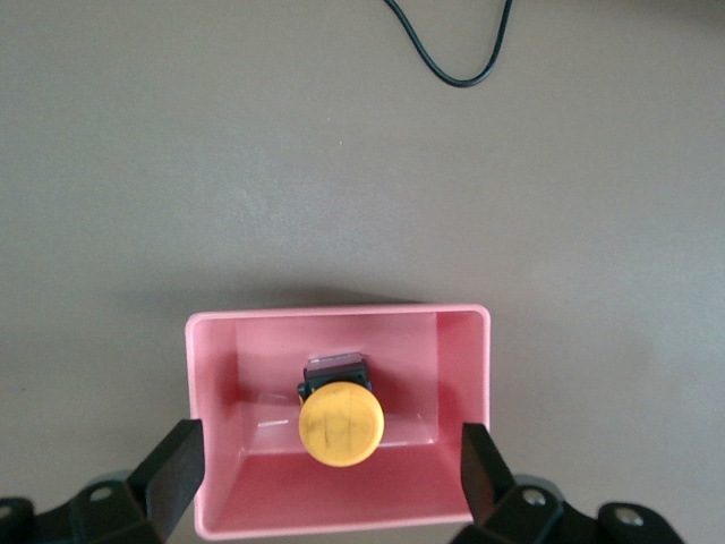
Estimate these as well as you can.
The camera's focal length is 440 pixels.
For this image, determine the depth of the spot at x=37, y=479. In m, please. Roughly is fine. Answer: 0.26 metres
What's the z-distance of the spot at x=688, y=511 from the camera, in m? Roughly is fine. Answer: 0.31 metres
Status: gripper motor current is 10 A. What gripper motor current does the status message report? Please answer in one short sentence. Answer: The reported gripper motor current is 10 A.
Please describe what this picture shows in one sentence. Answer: A pink rectangular container holding an object with a round yellow top and a dark part sits on a grey surface, with black gripper fingers on either side and a dark cable at the top.
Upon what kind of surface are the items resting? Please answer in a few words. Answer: A plain, smooth grey surface.
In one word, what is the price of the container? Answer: Unknown
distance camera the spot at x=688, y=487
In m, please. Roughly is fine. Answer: 0.31 metres
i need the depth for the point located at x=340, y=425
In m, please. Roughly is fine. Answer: 0.20 metres
